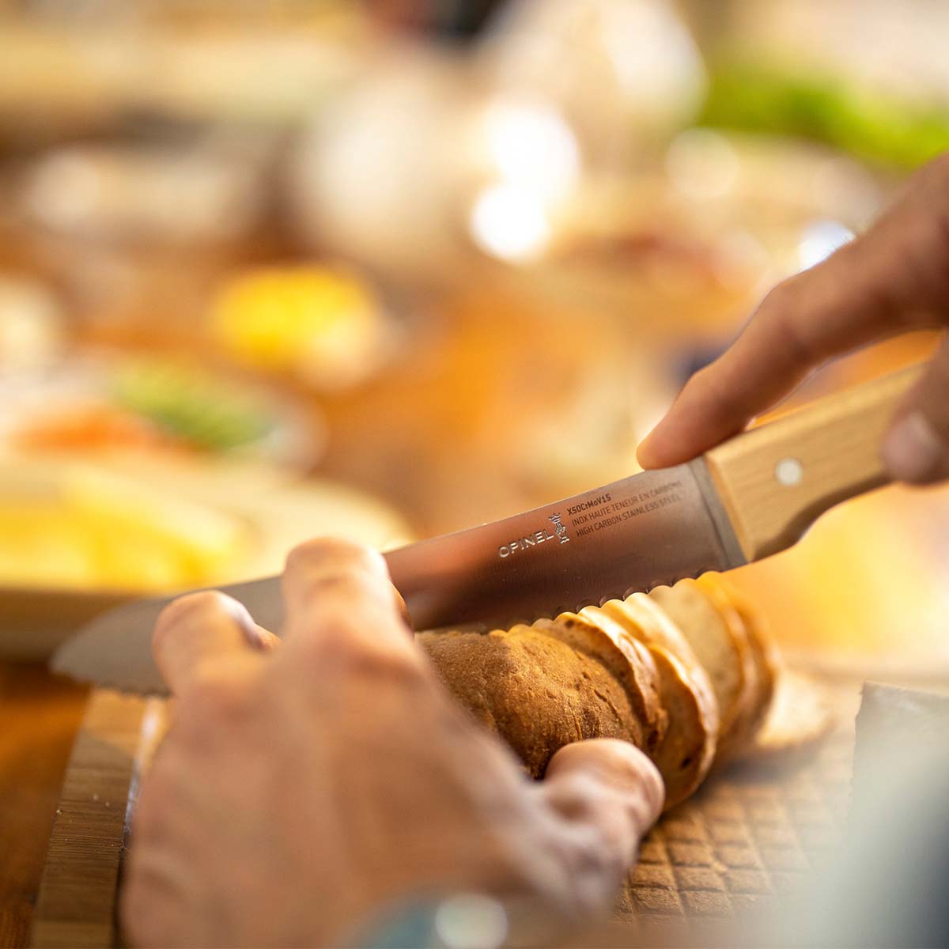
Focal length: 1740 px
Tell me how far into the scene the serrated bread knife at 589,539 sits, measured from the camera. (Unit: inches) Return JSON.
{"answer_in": 20.6}
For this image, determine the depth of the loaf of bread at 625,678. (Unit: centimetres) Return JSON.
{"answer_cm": 55.4}
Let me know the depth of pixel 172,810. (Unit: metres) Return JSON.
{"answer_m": 0.440}
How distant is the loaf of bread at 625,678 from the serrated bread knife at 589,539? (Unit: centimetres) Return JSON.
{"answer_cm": 5.6}
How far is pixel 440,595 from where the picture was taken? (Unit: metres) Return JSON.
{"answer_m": 0.530}
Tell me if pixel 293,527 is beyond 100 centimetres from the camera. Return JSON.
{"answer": false}
